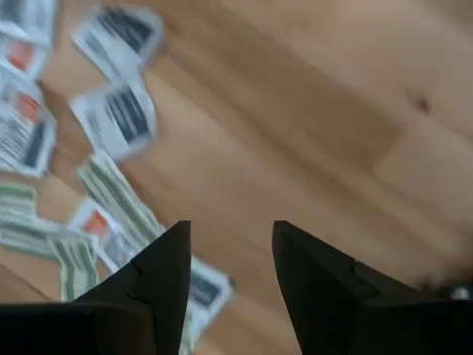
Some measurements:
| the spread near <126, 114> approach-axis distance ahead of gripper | 12.2 cm |
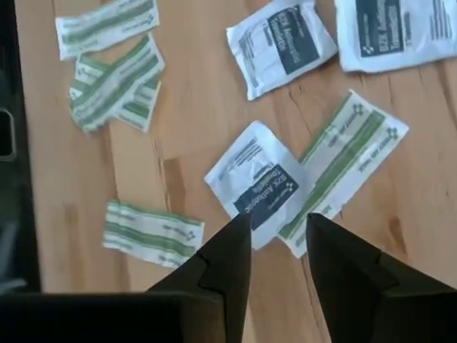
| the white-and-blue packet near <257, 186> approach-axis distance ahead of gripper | 6.3 cm |
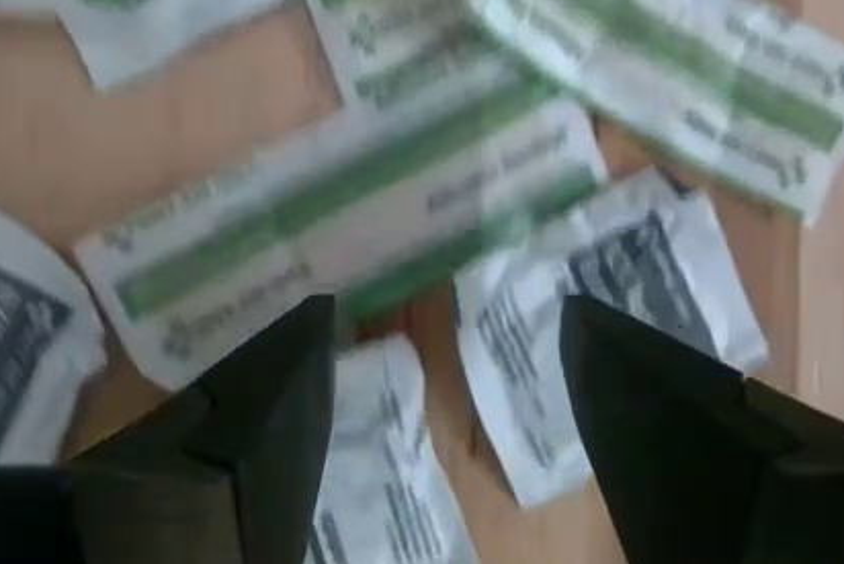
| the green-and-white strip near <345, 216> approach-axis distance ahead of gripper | 1.2 cm |
